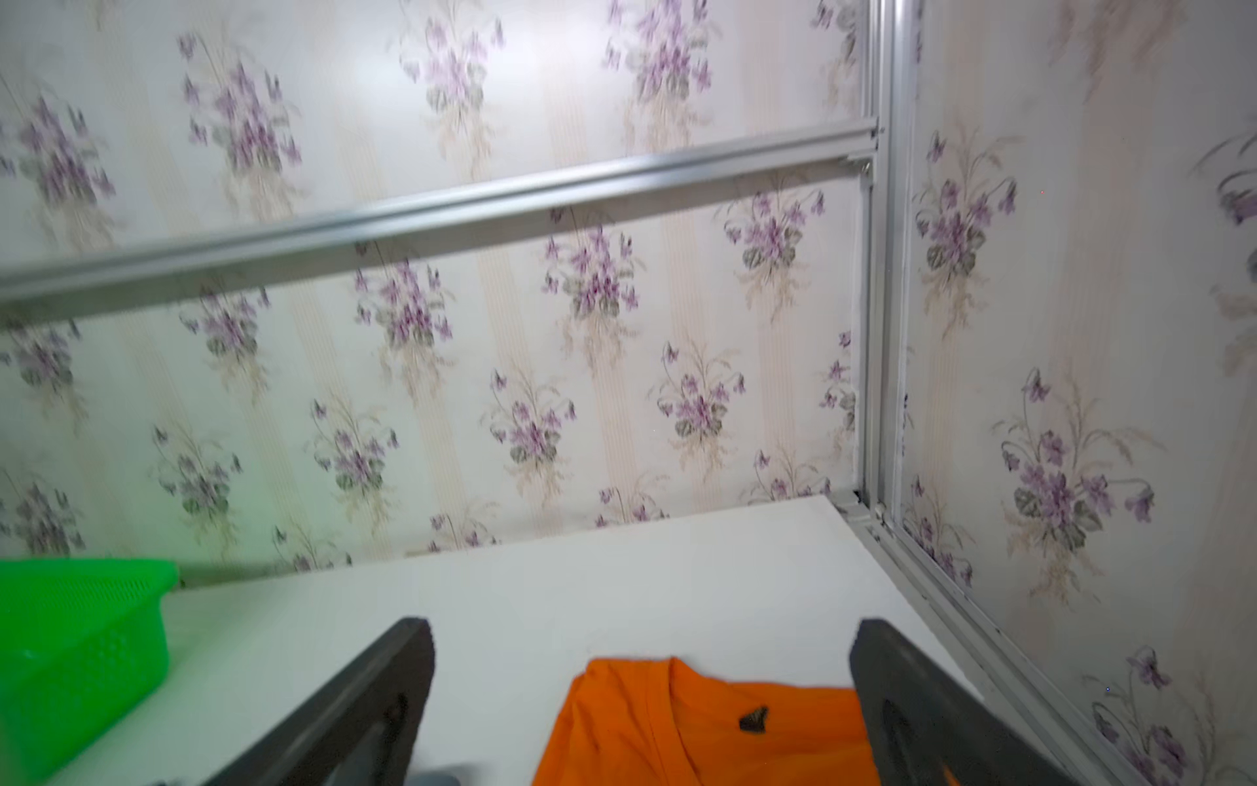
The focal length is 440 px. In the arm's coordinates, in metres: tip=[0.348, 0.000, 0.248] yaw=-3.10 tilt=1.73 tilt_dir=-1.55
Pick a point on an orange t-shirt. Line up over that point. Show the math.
Orange t-shirt: pixel (652, 722)
Spot straight below the gripper: below the image
Error right in the image: about -0.022 m
Error up in the image: about 0.157 m
Image right, in the arm's axes = (cos(yaw), sin(yaw)) = (cos(-3.10), sin(-3.10)) = (-0.999, -0.042)
Image up, in the arm's axes = (-sin(yaw), cos(yaw)) = (0.042, -0.999)
Move = error right * image right + error up * image up = -0.022 * (-0.999, -0.042) + 0.157 * (0.042, -0.999) = (0.029, -0.156) m
Target = tip + move = (0.348, 0.000) + (0.029, -0.156) = (0.377, -0.156) m
Length of the move = sqrt(0.029^2 + (-0.156)^2) = 0.159 m
Lined up before moving (within 0.02 m)? 0.159 >= 0.02, so no
